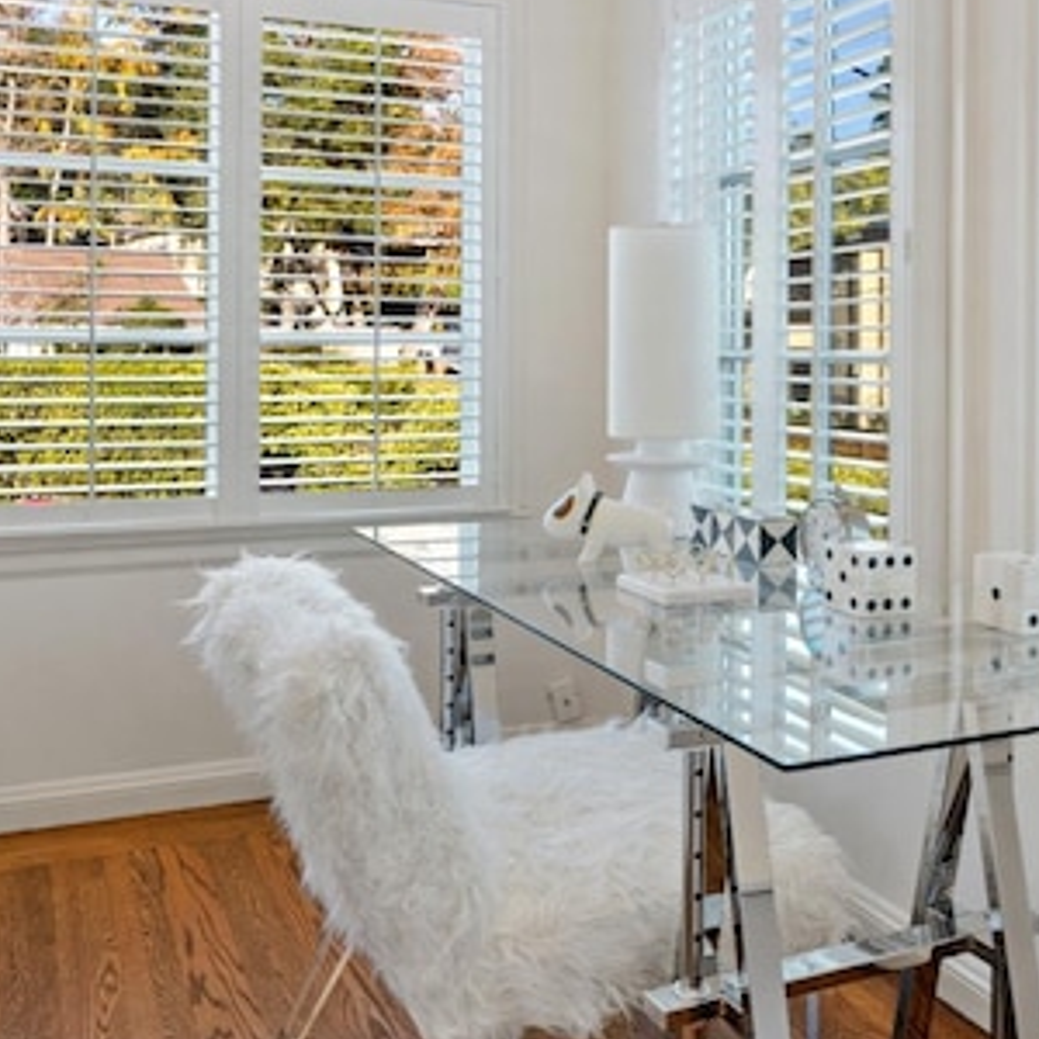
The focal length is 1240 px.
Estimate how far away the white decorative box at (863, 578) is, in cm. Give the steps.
Endpoints: (822, 578), (917, 578)
True size ~ 14.1 cm
Size in pixels = 917 - 822 = 95 px
Distance from the camera = focal length * true size / size in pixels = 1240 * 14.1 / 95 = 184.0 cm
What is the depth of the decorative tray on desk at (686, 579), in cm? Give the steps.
Endpoints: (616, 582), (754, 583)
True size ~ 22.1 cm
Size in pixels = sqrt((754 - 616)**2 + (583 - 582)**2) = 138 px
Distance from the camera = focal length * true size / size in pixels = 1240 * 22.1 / 138 = 198.6 cm
